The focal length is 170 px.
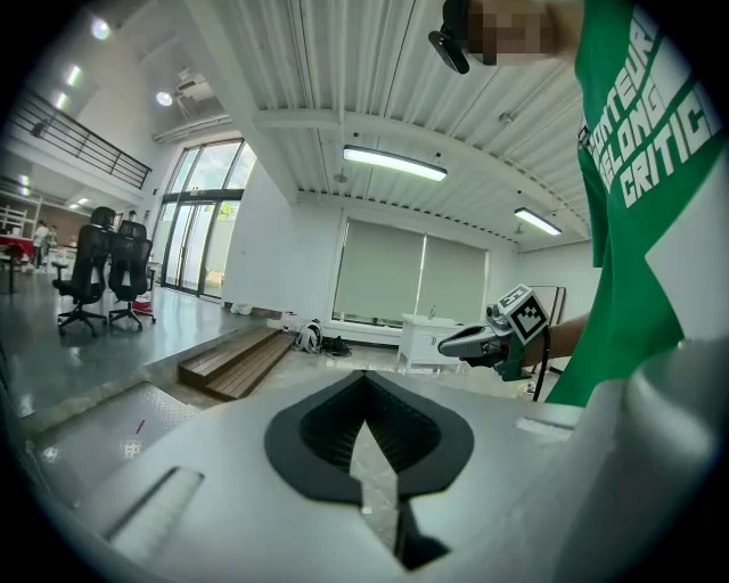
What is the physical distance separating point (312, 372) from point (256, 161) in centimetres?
456.9

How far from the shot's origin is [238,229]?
310.5 centimetres

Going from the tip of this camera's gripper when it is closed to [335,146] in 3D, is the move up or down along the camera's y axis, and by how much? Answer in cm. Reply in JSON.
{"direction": "up", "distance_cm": 186.8}

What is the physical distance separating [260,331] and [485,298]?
4.845 metres

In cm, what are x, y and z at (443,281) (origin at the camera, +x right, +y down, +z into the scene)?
(184.9, -9.8, 368.0)

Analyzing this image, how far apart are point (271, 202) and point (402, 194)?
8.710 feet

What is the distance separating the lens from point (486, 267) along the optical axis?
3.731 m

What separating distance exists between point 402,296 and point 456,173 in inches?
97.51

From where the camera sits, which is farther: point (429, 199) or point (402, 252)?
point (402, 252)

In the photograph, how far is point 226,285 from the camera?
10.093ft

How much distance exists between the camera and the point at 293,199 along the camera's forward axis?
3.088m

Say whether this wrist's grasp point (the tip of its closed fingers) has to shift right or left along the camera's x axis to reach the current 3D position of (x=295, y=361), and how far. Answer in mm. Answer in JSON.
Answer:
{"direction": "left", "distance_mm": 945}

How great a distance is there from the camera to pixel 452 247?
145.33 inches

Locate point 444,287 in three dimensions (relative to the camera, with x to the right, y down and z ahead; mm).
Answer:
(1878, 32, 3682)

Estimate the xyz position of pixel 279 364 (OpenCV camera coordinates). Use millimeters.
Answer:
(-1076, 1033, 2006)

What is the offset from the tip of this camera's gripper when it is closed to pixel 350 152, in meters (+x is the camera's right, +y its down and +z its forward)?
(-0.134, -1.486, 1.448)

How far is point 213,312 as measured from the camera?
2.528 meters

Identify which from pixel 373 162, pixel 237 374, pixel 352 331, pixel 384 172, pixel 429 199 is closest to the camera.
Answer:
pixel 237 374

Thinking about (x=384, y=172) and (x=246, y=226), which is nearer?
(x=384, y=172)

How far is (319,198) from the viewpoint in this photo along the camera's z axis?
124.47 inches

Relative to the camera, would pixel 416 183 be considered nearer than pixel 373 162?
No

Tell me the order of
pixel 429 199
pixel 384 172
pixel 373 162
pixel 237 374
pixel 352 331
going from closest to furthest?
1. pixel 237 374
2. pixel 373 162
3. pixel 384 172
4. pixel 429 199
5. pixel 352 331

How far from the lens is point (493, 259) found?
3.641 meters

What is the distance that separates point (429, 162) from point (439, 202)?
111.4 centimetres

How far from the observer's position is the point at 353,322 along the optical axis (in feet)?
11.604

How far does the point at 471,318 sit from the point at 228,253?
572.9 cm

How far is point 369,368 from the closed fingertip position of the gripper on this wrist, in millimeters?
2614
